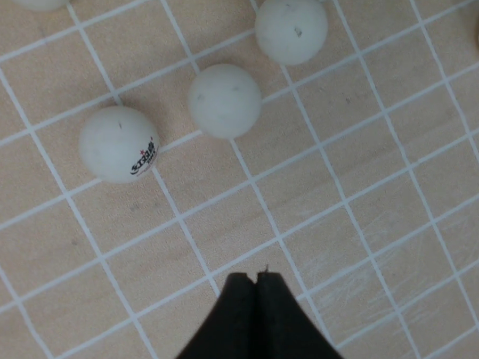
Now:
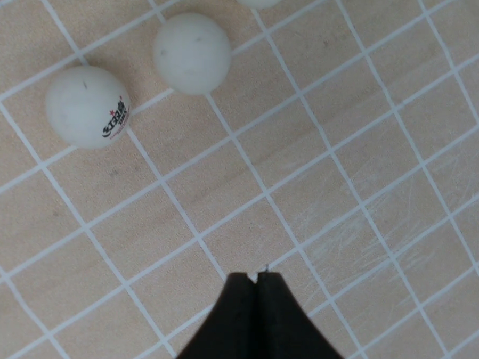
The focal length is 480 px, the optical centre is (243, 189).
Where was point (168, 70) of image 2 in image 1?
[198, 115]
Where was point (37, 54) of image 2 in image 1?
[74, 89]
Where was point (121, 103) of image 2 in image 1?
[151, 144]
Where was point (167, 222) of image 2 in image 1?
[180, 259]
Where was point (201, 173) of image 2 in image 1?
[218, 214]
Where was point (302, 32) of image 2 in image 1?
[326, 87]
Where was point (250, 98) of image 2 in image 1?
[271, 145]
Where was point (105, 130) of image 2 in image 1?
[133, 168]
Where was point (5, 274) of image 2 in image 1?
[18, 298]
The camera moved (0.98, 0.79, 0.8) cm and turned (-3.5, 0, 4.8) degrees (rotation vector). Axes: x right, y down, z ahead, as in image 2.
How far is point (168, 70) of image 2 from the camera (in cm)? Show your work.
Match in image 1: (198, 115)
Lens distortion: small
Without the rotation = (198, 115) rotated by (3.5, 0, -4.8) degrees = (190, 89)
Disparity in x = 190 - 168 = 22 px
Pixels from centre = 190 - 243 = -53 px
Depth = (focal length * move right - pixels from centre * move ahead) / disparity = (480 * 0.98 - (-53) * 0.8) / 22 = (470.4 - (-42.4)) / 22 = 512.8 / 22 = 23.3 cm
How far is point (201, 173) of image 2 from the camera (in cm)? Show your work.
Match in image 1: (218, 214)
Lens distortion: small
Without the rotation = (218, 214) rotated by (3.5, 0, -4.8) degrees = (219, 187)
Disparity in x = 219 - 201 = 18 px
Pixels from centre = 219 - 243 = -24 px
Depth = (focal length * move right - pixels from centre * move ahead) / disparity = (480 * 0.98 - (-24) * 0.8) / 18 = (470.4 - (-19.2)) / 18 = 489.6 / 18 = 27.2 cm
